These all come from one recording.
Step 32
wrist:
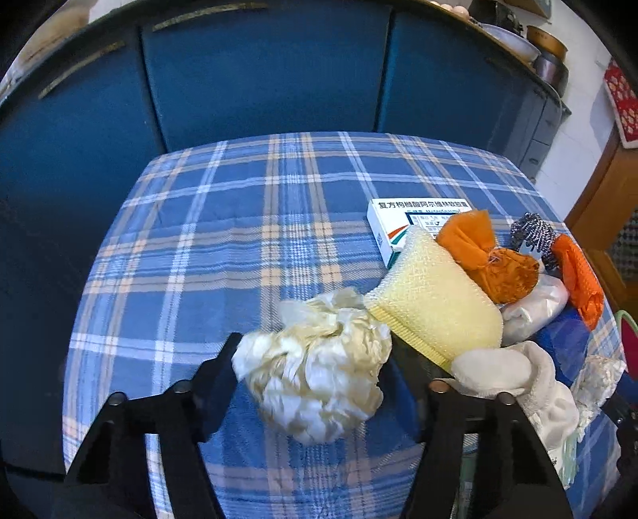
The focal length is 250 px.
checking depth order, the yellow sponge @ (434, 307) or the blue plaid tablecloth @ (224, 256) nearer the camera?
the yellow sponge
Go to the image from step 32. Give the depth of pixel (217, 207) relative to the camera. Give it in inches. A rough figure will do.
8 inches
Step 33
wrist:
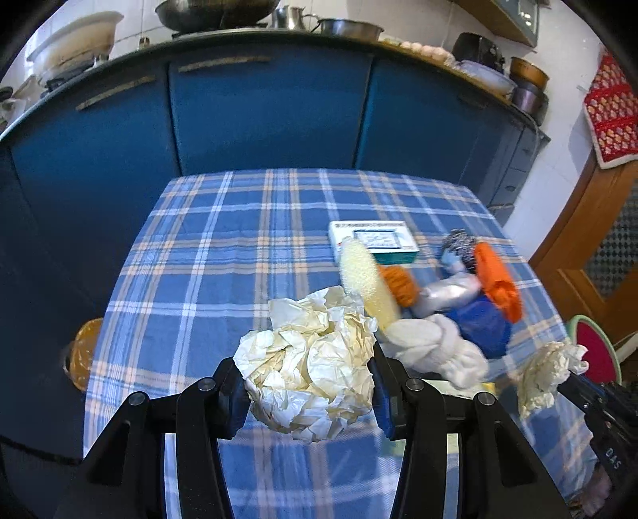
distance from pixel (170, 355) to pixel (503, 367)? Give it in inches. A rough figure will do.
12 inches
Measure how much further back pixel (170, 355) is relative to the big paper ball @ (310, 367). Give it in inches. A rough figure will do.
4 inches
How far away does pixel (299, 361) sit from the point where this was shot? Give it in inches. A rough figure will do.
3 inches
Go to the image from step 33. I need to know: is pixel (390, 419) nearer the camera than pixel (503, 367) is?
yep
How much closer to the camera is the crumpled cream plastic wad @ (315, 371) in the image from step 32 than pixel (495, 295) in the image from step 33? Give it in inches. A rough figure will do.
4 inches
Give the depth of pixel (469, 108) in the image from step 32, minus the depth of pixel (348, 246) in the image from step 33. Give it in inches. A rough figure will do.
9 inches
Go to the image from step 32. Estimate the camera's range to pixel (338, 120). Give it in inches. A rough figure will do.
15 inches
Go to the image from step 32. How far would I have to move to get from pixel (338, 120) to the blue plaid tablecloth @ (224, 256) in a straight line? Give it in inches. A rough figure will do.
14 inches
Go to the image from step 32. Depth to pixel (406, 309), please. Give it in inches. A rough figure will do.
4 inches
